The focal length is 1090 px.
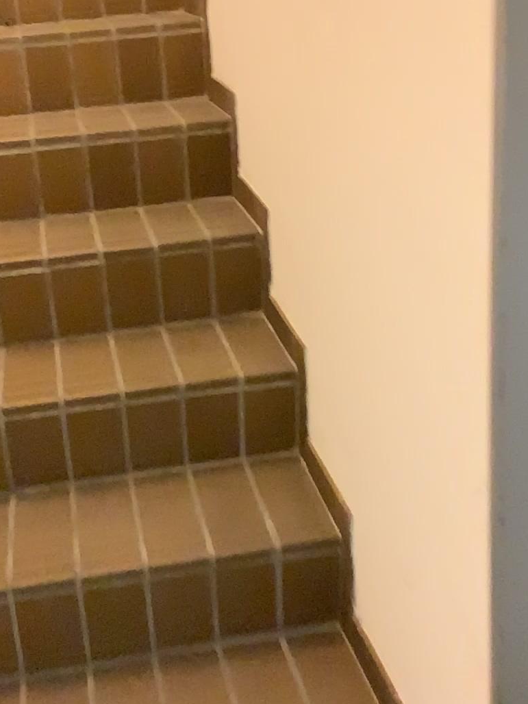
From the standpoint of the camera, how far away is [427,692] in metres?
1.47

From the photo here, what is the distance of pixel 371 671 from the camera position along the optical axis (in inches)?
64.9

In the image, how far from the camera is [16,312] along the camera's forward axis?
2.06 m

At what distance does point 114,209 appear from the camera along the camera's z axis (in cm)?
228

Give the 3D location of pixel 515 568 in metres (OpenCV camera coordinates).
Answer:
(0.24, 0.21, 1.08)

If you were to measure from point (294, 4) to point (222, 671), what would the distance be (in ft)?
3.46

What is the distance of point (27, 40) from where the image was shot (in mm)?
2545

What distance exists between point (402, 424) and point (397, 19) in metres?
0.50

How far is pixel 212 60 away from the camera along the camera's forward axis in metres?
2.44

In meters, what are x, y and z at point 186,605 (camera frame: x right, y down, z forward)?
(-0.12, 0.40, 1.72)

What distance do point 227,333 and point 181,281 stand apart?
5.4 inches

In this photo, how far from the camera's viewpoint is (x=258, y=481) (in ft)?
6.39

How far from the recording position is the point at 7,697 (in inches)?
67.0

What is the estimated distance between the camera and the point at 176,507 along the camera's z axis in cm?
190

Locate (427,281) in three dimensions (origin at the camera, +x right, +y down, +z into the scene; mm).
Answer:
(184, -79, 1227)

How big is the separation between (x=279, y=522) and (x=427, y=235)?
0.77m
